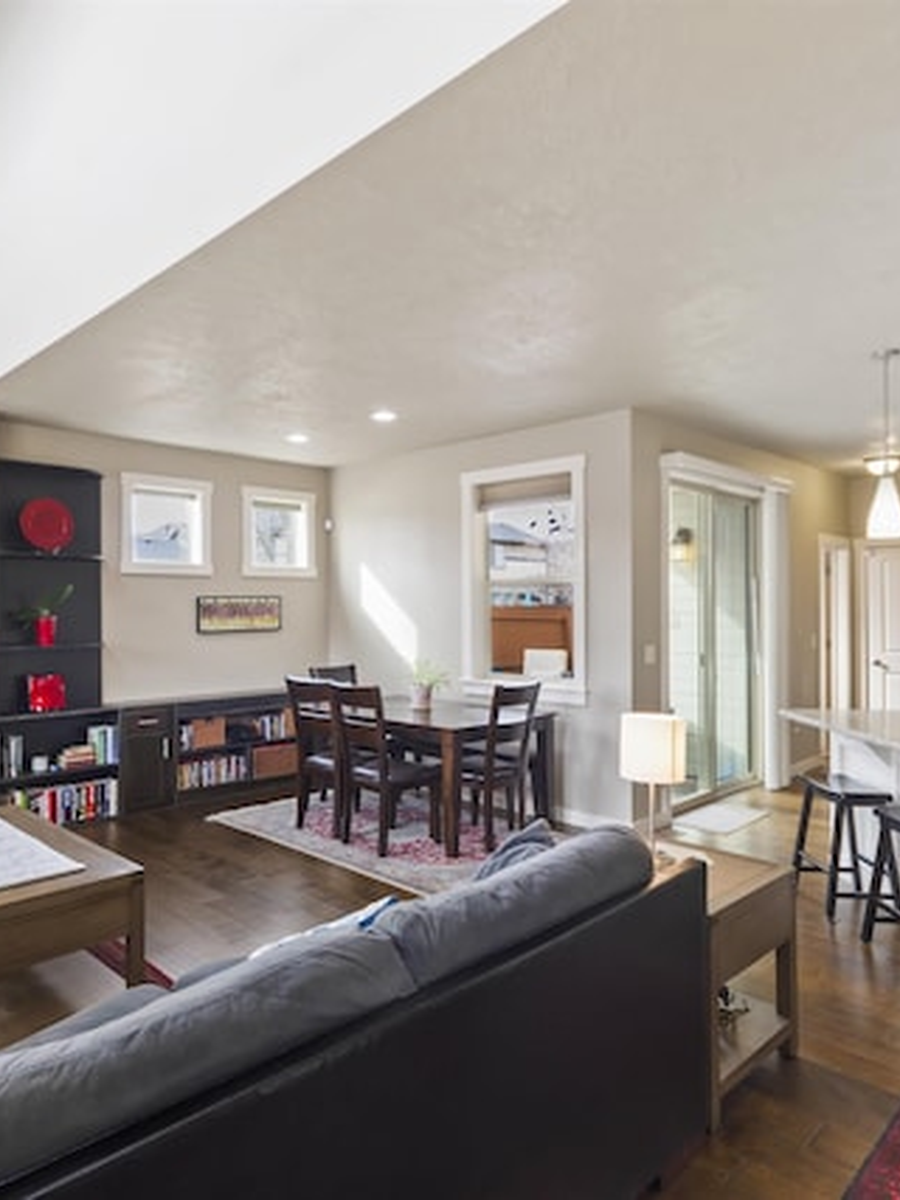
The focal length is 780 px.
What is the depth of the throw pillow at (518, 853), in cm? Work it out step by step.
Edges: (472, 879), (556, 838)
Real size ≈ 24.2 cm
Size in the image = √((556 − 472)² + (879 − 838)²) = 93 px
Distance = focal length × real size ÷ size in the image = 780 × 24.2 ÷ 93 = 203.0 cm
